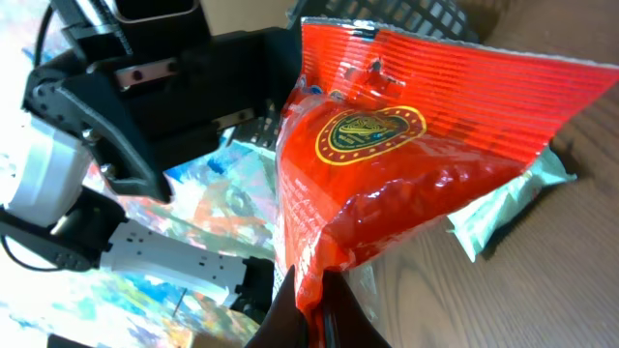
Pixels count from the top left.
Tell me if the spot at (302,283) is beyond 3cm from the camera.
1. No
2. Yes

2.

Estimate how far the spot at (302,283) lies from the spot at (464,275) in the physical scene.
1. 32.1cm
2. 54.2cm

1.

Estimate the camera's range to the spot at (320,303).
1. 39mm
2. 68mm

2.

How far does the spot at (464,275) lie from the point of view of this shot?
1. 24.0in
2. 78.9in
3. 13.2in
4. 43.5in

3.

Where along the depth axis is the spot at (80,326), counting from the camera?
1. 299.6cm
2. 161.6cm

2.

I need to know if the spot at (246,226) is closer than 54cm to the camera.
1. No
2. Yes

1.

